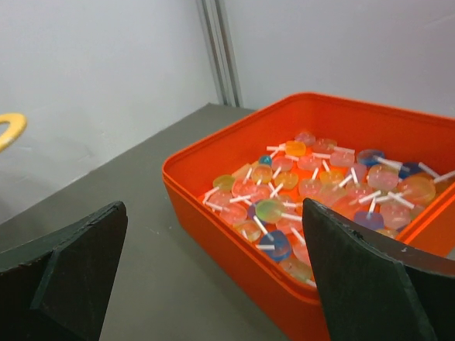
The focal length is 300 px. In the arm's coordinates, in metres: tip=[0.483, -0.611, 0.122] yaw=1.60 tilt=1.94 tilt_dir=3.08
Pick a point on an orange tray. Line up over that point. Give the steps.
Orange tray: pixel (411, 136)
Going straight down, the gripper lands at: (244, 321)
Error right in the picture ≈ 0.159 m
Error up in the picture ≈ 0.113 m
Picture right, in the arm's axes = (cos(yaw), sin(yaw)) = (cos(1.60), sin(1.60)) = (-0.029, 1.000)
Picture up, in the arm's axes = (-sin(yaw), cos(yaw)) = (-1.000, -0.029)
Move = error right · picture right + error up · picture up = 0.159 · (-0.029, 1.000) + 0.113 · (-1.000, -0.029) = (-0.118, 0.156) m
Goal = tip + move = (0.483, -0.611) + (-0.118, 0.156) = (0.365, -0.455) m
Length of the move = √((-0.118)² + 0.156²) = 0.196 m
Lined up already (within 0.02 m)? 0.196 ≥ 0.02, so no
